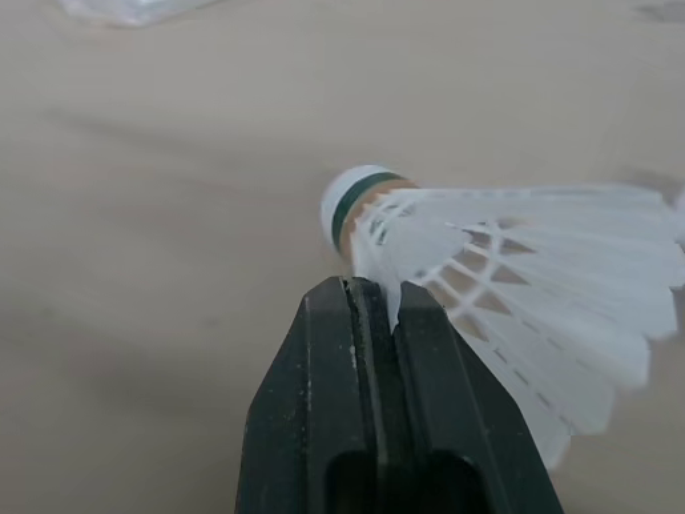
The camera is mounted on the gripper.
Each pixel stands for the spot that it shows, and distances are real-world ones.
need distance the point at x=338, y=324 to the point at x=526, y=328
Approx. 6.6 cm
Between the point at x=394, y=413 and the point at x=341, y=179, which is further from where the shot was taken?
The point at x=341, y=179
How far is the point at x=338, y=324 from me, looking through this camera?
Approx. 7.3 cm
